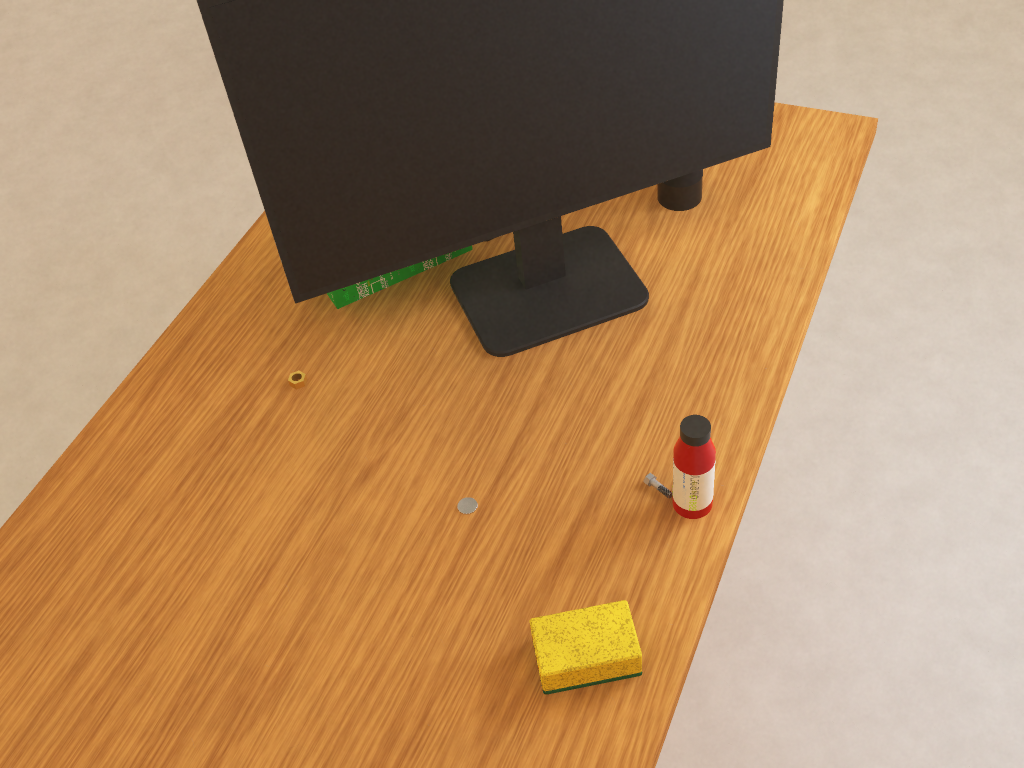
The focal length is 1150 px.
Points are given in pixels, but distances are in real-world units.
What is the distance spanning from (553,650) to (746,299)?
21.71 inches

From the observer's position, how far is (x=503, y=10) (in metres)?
1.155

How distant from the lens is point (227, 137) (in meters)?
2.929

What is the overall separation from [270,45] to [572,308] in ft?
1.655

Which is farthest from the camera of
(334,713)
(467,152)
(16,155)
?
(16,155)

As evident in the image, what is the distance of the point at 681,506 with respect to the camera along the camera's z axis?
1.199m

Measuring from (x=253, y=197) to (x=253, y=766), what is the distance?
1904mm

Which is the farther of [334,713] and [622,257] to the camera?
[622,257]

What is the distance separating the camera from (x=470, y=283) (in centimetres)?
146.8

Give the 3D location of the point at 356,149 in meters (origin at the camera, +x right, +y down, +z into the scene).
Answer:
(-0.163, -0.246, 1.203)

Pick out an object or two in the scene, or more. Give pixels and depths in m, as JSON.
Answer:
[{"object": "coin", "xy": [467, 505], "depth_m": 1.244}, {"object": "monitor", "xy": [486, 136], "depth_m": 1.253}]

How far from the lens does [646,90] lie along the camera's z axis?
1.292 meters

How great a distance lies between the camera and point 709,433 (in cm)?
112.3

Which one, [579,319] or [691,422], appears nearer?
[691,422]

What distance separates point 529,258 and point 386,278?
0.196 meters

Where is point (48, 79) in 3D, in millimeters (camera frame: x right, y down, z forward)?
(-1292, -849, 3198)

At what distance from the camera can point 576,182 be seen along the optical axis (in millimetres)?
1347

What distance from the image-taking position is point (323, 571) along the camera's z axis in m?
1.207
